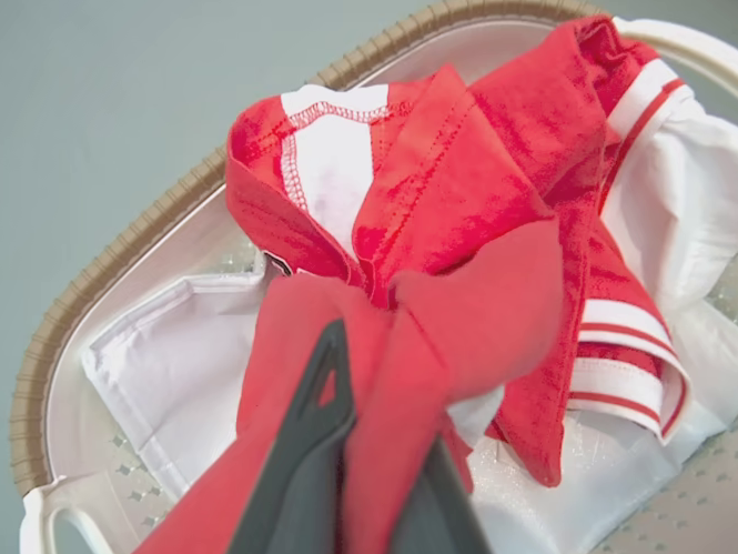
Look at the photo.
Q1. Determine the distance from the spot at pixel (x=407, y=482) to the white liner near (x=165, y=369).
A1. 19.6 cm

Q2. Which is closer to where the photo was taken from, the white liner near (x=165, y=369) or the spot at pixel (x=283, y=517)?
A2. the spot at pixel (x=283, y=517)

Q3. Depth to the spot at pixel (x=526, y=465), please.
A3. 25.4 cm

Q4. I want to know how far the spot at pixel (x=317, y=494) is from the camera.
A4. 7.0 cm

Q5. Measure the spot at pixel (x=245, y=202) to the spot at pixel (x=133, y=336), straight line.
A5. 8.1 cm

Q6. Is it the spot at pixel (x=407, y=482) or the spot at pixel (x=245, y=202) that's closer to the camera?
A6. the spot at pixel (x=407, y=482)

